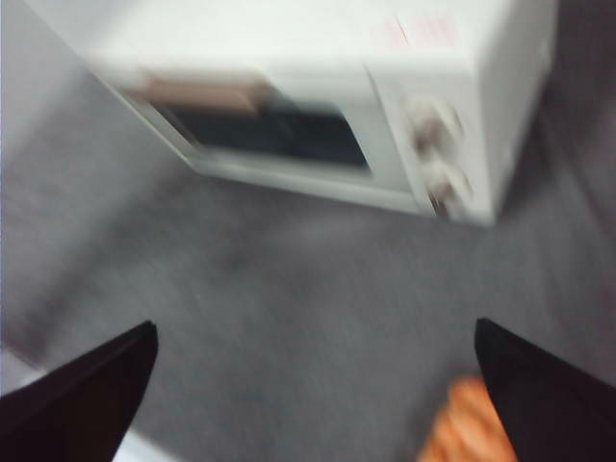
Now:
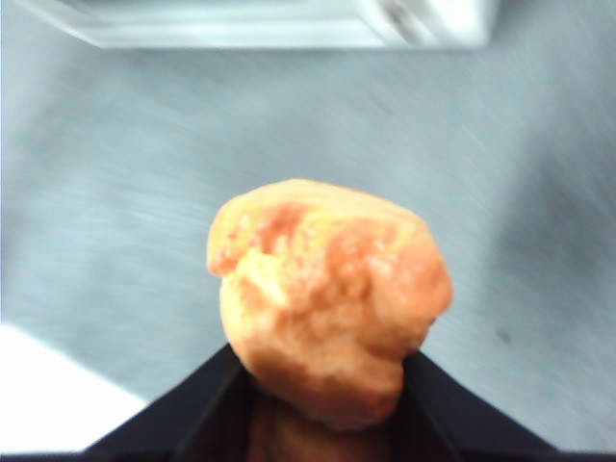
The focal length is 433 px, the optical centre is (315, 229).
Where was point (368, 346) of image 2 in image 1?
moved
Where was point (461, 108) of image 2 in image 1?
[475, 265]
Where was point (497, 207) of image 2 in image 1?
hidden
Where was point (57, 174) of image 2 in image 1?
[138, 262]
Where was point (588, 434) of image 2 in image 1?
out of view
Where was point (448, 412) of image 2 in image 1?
on the gripper
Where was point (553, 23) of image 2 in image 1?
[543, 218]
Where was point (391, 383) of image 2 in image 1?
moved
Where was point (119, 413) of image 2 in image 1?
out of view
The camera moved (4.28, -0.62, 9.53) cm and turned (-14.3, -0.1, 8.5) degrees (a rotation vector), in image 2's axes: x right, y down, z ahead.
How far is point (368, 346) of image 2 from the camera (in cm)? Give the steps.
In image 1: it moved, so can't triangulate
Estimated depth: about 8.2 cm
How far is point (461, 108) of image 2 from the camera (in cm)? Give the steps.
In image 1: (475, 265)
Lens distortion: small
Corrected for the turn = (475, 265) rotated by (14.3, 0.1, -8.5) degrees = (474, 132)
Parallax in y = 132 - 108 = 24 px
Pixels from centre = 132 - 229 = -97 px
Depth = (focal length * move down - pixels from centre * move ahead) / parallax = (433 * (-0.62) - (-97) * 9.53) / 24 = (-268.46 - (-924.41)) / 24 = 655.95 / 24 = 27.3 cm
